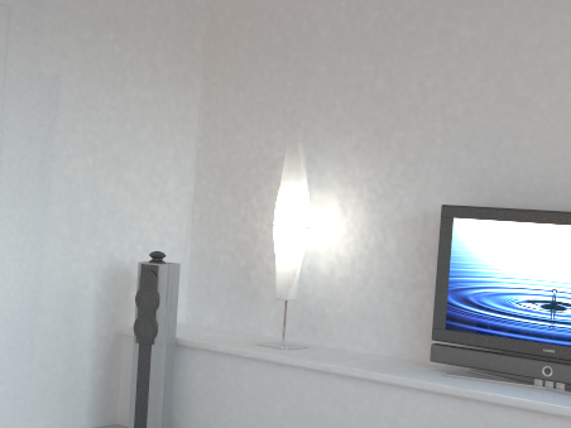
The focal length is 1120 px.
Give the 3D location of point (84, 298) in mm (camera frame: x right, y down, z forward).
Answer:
(-1270, 534, 6978)

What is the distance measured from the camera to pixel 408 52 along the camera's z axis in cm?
674

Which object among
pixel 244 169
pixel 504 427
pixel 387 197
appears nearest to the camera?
pixel 504 427

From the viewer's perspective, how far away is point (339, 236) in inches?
275

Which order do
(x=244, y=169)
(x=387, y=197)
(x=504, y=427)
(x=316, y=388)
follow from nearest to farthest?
(x=504, y=427), (x=316, y=388), (x=387, y=197), (x=244, y=169)

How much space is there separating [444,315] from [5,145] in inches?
105

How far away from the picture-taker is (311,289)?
7.10 metres

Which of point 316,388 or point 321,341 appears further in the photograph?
point 321,341

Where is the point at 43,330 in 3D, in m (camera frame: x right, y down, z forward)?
(-1.48, 0.71, 6.73)

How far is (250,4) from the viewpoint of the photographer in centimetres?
748

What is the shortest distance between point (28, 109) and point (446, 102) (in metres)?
2.43

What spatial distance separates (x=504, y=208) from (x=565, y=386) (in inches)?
38.9

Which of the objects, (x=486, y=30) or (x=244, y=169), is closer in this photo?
(x=486, y=30)

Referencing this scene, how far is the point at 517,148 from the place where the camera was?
630 centimetres

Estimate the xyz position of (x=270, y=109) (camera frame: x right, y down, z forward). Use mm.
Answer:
(-99, -680, 7347)

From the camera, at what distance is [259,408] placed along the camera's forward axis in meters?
6.56

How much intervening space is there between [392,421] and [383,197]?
56.6 inches

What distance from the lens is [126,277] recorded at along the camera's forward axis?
23.9 feet

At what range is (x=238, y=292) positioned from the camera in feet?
24.5

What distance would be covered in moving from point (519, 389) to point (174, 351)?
7.23 ft

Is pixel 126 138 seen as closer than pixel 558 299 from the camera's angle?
No

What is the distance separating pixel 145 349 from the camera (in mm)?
6687

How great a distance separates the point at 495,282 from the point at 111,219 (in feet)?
8.15
